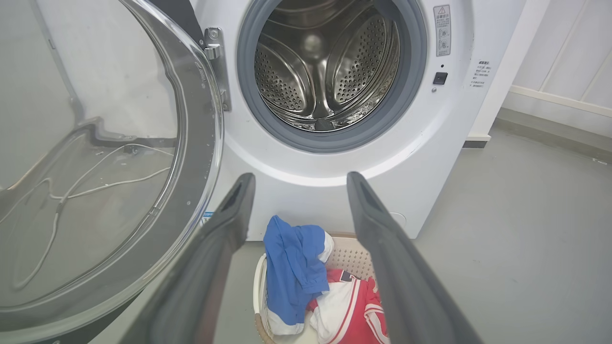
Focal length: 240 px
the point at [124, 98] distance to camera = 0.254 meters
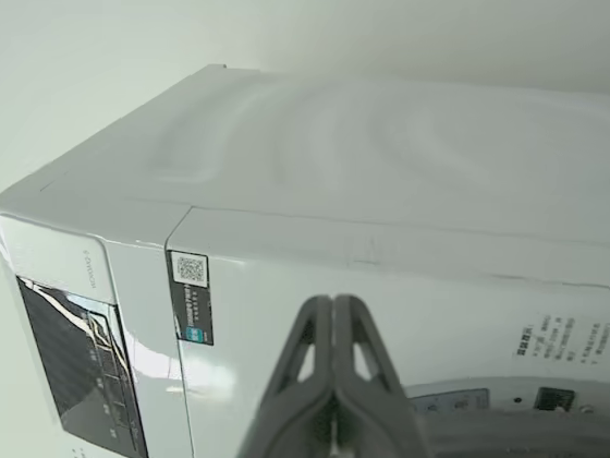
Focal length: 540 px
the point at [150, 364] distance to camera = 0.365 meters
